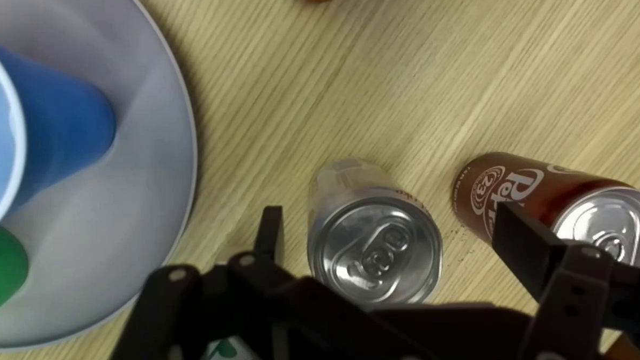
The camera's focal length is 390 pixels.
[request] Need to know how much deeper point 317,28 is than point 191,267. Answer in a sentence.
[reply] Point 317,28 is 132 mm farther back.
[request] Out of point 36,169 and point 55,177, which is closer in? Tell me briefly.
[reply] Going with point 36,169.
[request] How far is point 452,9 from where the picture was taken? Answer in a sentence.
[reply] It's roughly 246 mm from the lens.
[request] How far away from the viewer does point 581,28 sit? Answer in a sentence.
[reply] It's 251 mm away.
